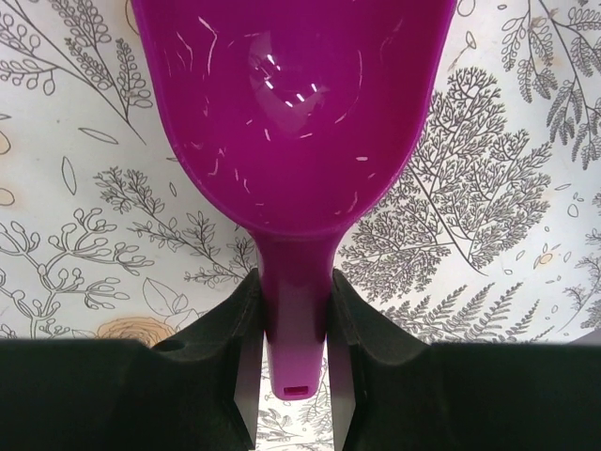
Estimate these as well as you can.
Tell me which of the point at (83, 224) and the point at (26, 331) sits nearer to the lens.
the point at (83, 224)

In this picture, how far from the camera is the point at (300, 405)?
24.9 centimetres

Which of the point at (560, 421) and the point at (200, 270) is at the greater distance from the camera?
the point at (200, 270)

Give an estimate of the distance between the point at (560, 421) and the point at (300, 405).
24.4 centimetres

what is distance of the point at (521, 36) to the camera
12.0 centimetres

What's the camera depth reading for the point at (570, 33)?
12.3 centimetres

